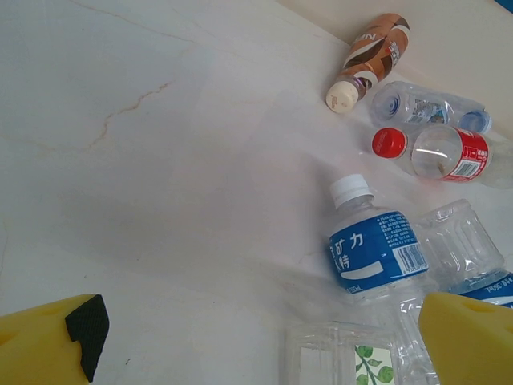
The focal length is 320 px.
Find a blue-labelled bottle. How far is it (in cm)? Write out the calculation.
Pixel: (374, 248)
Edges: (329, 249), (408, 223)
Size in the image = sqrt((408 - 329)**2 + (249 - 223)**2) = 83 px
True size ~ 6.2 cm
Depth = focal length * true size / size in the image = 320 * 6.2 / 83 = 23.9 cm
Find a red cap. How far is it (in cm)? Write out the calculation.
Pixel: (389, 142)
Edges: (372, 142), (405, 142)
Size in the image = 405 - 372 = 33 px
True size ~ 3.2 cm
Depth = focal length * true size / size in the image = 320 * 3.2 / 33 = 31.0 cm
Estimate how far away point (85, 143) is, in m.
0.225
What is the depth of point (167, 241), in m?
0.218
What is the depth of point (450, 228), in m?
0.269
